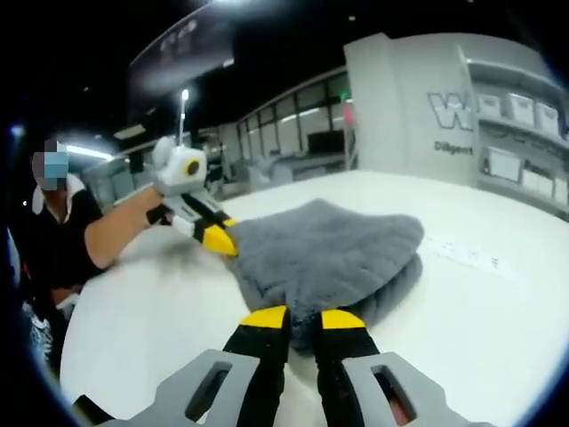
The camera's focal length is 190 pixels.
Tell me the distance from the viewpoint to point (x=367, y=116). Answer in metres.
Answer: 2.1
Tell me the distance from the viewpoint to point (x=298, y=117). Answer in metres.
Answer: 3.9
Tell me the distance from the viewpoint to point (x=332, y=76). Answer in metres.
Answer: 2.9
Tell me the distance from the viewpoint to point (x=386, y=130). Answer in metres.
Answer: 2.0
